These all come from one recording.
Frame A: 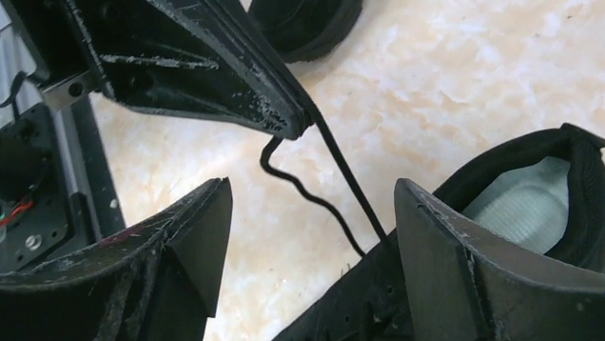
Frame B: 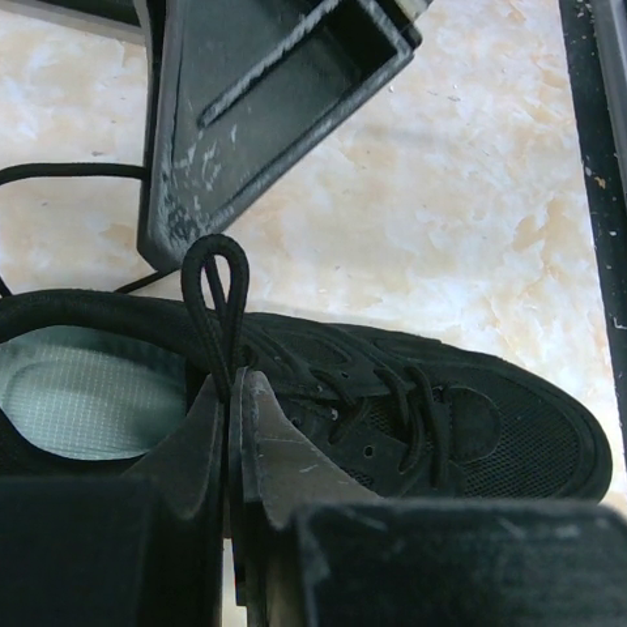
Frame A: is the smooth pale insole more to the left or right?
Right
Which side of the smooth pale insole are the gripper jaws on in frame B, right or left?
Right
